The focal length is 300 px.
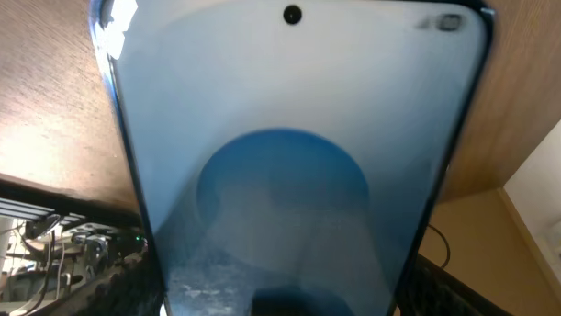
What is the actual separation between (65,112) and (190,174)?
0.934 feet

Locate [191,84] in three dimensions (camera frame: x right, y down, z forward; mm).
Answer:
(-19, -15, 62)

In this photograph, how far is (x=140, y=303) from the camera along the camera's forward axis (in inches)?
3.03

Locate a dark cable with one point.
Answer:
(448, 253)

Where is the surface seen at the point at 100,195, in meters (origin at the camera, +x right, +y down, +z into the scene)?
(-0.267, 0.055, 0.444)

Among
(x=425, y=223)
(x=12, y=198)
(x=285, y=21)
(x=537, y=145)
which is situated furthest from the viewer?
(x=537, y=145)

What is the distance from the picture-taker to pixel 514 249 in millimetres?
755

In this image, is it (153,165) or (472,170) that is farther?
(472,170)

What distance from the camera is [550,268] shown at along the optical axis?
2.347ft

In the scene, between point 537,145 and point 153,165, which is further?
point 537,145

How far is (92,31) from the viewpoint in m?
0.22

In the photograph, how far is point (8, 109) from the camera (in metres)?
0.27

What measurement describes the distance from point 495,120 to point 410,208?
0.49m

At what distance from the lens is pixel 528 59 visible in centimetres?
33.4

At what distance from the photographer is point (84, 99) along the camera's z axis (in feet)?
0.90

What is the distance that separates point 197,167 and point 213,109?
15 millimetres

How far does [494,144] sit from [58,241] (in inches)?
30.56

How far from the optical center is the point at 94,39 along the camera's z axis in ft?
0.73
